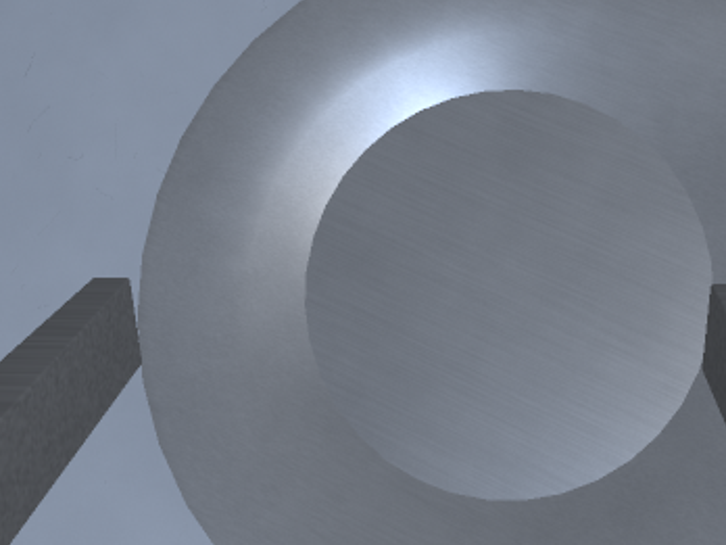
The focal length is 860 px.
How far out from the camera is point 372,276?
275 millimetres

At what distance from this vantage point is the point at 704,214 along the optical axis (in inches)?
9.86

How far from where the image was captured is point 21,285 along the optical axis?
310 mm

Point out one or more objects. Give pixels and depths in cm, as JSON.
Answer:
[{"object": "plate", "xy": [501, 307], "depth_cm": 26.3}]

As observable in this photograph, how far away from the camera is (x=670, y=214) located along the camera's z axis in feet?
0.832

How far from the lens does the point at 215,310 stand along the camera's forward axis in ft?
0.908

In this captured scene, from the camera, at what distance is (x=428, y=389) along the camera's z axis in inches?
10.47
